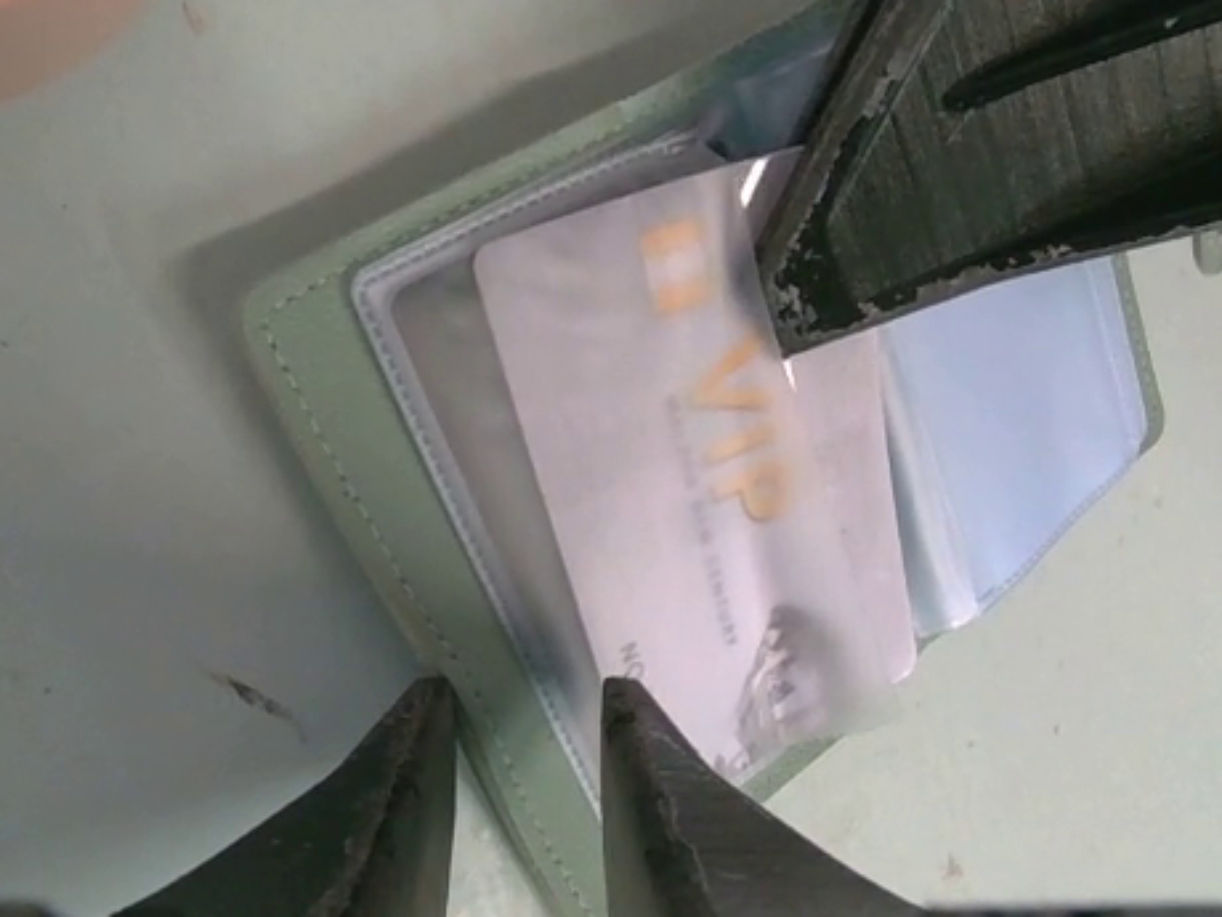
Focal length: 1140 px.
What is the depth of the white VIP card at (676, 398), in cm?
16.6
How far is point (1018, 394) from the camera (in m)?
0.189
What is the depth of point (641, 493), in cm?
15.4
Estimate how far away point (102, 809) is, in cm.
13.3
